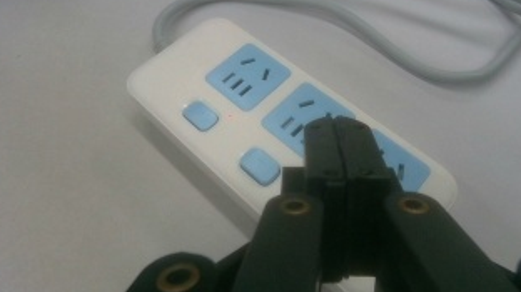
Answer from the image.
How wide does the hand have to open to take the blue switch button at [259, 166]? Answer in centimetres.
1.2 cm.

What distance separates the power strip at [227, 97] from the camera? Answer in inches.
7.3 in.

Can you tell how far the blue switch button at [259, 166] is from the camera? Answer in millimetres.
163 mm.

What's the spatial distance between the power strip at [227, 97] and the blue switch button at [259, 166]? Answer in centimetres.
4.3 cm.

